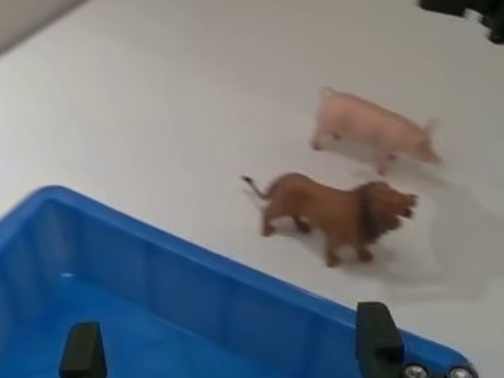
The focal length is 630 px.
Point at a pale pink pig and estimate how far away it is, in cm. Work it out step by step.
Position in the image: (345, 116)
Opposite edges: (317, 115), (438, 160)
Size in pixels = √((438 - 317)² + (160 - 115)²) = 129 px
Real size ≈ 9.2 cm
Distance from the camera = focal length × real size / size in pixels = 630 × 9.2 / 129 = 44.9 cm
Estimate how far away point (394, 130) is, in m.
0.440
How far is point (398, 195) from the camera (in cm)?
35.6
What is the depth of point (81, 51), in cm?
58.0
